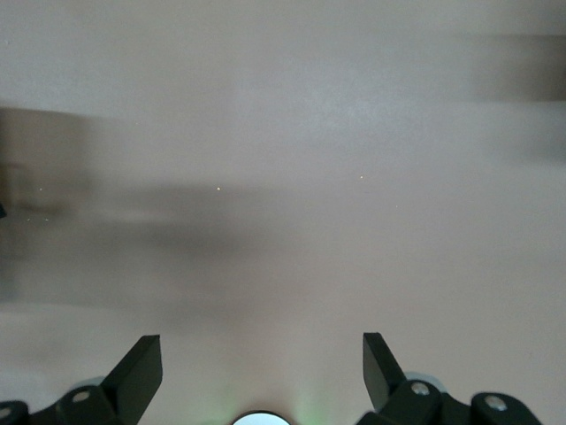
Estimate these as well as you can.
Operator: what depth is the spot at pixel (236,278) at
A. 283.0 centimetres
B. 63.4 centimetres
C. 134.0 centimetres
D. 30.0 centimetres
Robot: B
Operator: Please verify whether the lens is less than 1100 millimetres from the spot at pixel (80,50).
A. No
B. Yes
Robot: B
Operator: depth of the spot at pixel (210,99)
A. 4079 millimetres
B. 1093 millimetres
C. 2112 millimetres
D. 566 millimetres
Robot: D
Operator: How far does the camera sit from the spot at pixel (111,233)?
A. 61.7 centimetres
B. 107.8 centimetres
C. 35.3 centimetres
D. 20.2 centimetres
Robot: A
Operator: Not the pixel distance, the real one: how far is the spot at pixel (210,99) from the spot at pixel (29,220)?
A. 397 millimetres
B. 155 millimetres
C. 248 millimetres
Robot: A
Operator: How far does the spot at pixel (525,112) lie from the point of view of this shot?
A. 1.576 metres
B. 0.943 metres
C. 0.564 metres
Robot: C
